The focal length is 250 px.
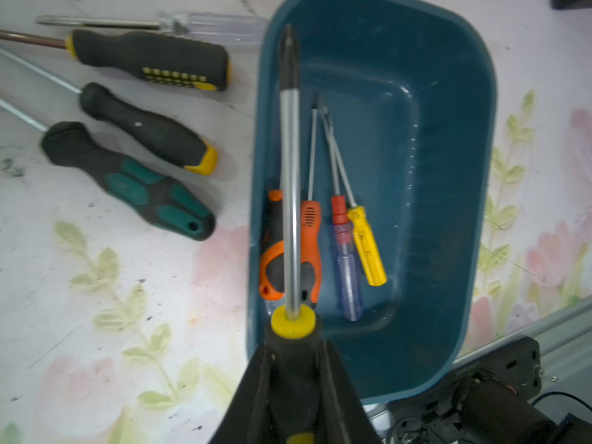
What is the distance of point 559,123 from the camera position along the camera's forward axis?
27.1cm

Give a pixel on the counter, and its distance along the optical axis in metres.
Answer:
[58,307], 0.177 metres

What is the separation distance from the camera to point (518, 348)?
28.7cm

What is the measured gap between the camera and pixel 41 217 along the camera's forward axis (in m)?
0.168

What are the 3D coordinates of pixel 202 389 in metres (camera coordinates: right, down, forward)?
(-0.079, 0.132, 0.211)

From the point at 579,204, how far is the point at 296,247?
401 millimetres

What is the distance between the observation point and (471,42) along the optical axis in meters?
0.156

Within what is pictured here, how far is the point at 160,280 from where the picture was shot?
192 mm

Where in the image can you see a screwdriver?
[290,184]

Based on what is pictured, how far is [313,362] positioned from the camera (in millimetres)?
80

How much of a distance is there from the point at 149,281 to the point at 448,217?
251 millimetres

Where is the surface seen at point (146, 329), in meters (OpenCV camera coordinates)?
(-0.116, 0.078, 0.194)

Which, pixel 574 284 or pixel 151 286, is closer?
pixel 151 286

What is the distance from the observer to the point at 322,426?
0.076 metres

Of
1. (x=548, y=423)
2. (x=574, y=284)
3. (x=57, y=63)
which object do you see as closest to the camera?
(x=57, y=63)

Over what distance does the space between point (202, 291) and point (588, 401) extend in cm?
52.4

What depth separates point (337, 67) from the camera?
198 mm

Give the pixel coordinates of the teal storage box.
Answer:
[450,184]

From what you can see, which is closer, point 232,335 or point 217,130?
point 217,130
